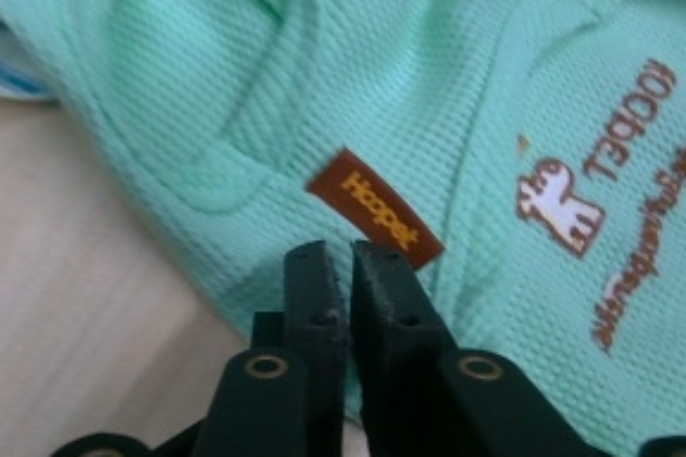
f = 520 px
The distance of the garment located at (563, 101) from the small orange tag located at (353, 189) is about 6.6 cm.
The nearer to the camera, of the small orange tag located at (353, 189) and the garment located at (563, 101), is the small orange tag.
